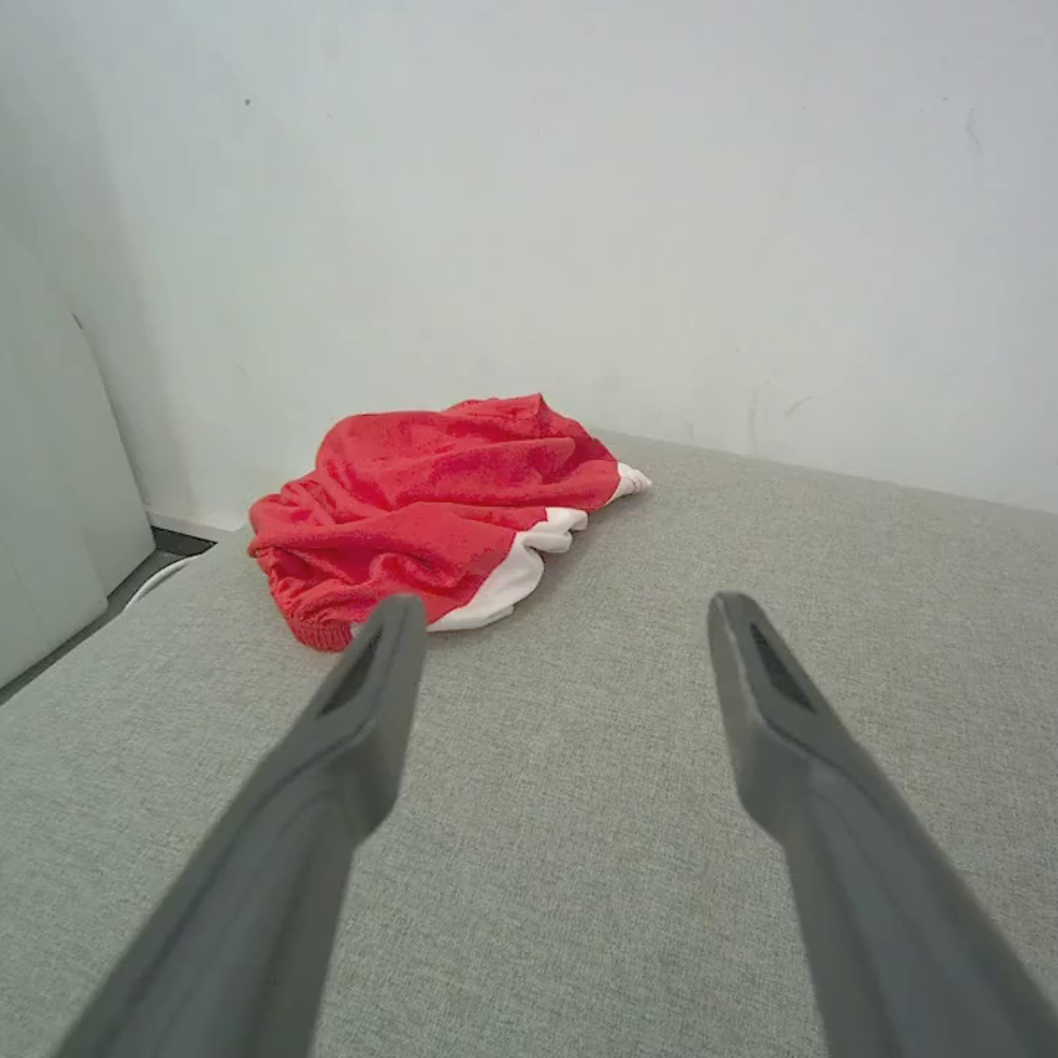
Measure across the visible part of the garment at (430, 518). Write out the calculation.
True size: about 22.5 cm
Opposite edges: (249, 549), (648, 483)
Size in pixels = sqrt((648 - 249)^2 + (549 - 483)^2) = 404 px
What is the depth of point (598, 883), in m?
0.242
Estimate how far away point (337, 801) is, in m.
0.074
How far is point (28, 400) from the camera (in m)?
0.752
